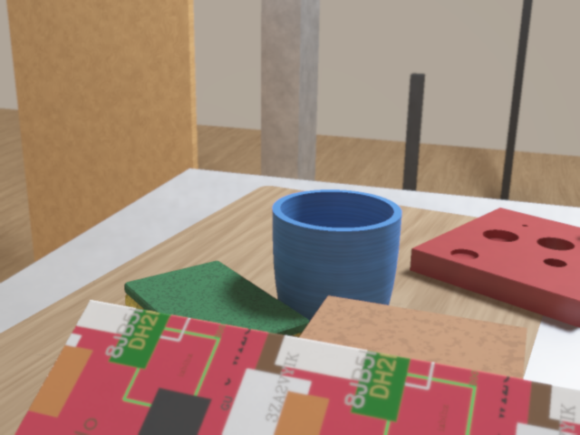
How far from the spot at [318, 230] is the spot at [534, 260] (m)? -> 0.20m
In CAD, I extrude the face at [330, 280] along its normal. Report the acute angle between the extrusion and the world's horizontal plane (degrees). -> 3°
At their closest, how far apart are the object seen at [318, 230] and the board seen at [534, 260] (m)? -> 0.08m
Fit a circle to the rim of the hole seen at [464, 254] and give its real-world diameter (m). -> 0.02m
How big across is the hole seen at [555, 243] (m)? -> 0.03m
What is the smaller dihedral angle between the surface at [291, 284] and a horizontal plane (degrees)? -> 85°
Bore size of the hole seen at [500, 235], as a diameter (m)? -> 0.03m
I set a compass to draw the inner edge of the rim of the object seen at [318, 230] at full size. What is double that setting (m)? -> 0.06m
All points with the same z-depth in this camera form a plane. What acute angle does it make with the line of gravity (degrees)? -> 19°
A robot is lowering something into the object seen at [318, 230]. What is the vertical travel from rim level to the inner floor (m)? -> 0.07m
